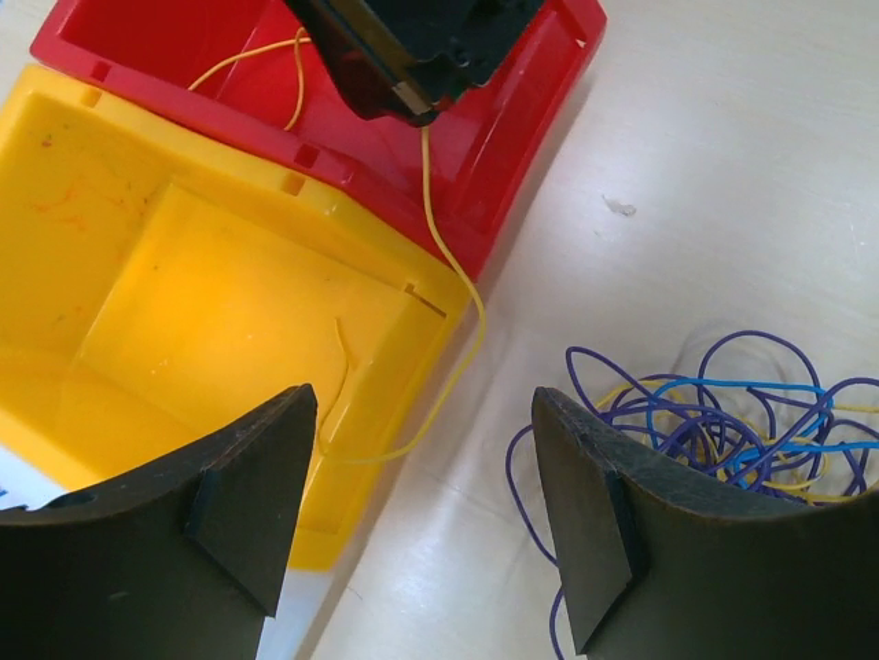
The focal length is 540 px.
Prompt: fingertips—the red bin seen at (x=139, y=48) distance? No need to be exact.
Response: 197 mm

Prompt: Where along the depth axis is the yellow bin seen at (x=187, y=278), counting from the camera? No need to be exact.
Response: 258 mm

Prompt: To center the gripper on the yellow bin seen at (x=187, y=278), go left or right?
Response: left

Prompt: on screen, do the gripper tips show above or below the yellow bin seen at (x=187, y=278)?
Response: below

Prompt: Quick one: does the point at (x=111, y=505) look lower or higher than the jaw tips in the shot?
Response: lower

